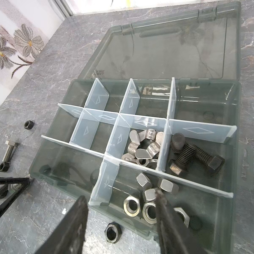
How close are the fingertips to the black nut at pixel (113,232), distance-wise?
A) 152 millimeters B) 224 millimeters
A

